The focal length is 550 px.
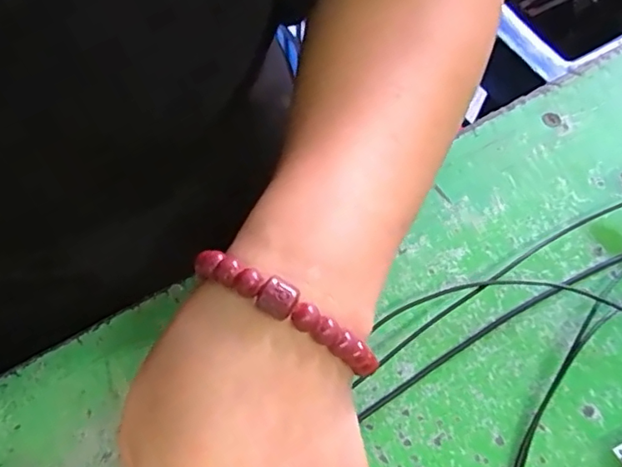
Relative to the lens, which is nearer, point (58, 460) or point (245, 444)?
point (245, 444)

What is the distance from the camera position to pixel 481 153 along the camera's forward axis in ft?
0.970

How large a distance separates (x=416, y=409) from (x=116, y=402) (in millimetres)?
128

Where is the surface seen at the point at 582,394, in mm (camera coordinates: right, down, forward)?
(114, 69, 237)

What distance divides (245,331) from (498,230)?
0.167 meters

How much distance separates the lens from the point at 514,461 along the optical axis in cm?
22.4

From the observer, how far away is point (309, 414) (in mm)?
154

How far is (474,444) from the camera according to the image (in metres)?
0.226

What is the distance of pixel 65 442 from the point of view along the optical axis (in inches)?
8.55

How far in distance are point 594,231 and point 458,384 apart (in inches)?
4.18

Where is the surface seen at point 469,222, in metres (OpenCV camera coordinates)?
(0.076, -0.004, 0.274)

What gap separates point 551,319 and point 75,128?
0.219 m

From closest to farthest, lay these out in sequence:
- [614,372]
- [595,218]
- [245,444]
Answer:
[245,444] → [614,372] → [595,218]

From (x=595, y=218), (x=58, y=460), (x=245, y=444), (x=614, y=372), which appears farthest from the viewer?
(x=595, y=218)

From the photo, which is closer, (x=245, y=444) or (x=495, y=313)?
(x=245, y=444)

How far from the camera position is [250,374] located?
148 mm

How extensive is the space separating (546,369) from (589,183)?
104 mm

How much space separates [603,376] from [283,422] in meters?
0.162

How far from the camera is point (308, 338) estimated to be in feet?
0.510

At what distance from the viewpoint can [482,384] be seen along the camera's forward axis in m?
0.238

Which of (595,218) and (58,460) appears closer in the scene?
(58,460)

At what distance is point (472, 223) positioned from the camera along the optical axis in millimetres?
274

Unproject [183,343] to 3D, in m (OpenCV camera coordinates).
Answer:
(-0.037, 0.032, 0.152)
